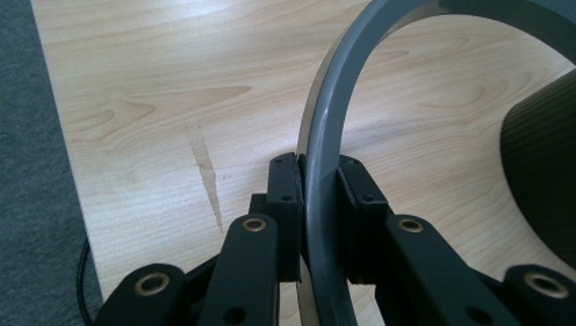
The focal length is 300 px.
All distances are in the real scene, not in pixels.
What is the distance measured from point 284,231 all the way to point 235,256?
0.73 inches

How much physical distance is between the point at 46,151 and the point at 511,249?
38.46 inches

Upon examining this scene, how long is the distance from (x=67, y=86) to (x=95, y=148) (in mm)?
49

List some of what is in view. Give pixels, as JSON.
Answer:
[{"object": "grey ring", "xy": [324, 197]}]

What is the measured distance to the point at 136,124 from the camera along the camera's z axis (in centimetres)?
19.7

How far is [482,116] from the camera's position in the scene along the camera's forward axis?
300 millimetres

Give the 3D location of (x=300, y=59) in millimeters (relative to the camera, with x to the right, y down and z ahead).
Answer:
(11, -91, 256)

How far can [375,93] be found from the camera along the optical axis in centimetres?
26.7

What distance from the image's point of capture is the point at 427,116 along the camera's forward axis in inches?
10.89

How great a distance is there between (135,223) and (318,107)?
142 millimetres

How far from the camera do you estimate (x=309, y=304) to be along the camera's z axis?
82 millimetres

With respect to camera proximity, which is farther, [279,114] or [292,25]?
[292,25]

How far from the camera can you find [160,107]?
20.5cm

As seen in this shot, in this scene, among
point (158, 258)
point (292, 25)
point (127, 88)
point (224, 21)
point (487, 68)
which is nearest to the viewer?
point (158, 258)

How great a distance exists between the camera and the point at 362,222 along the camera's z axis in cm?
7.5

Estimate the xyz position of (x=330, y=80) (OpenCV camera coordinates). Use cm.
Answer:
(1.4, -2.6, 9.4)

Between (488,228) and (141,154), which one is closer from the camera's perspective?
(141,154)

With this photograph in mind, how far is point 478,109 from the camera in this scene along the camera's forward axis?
0.990ft
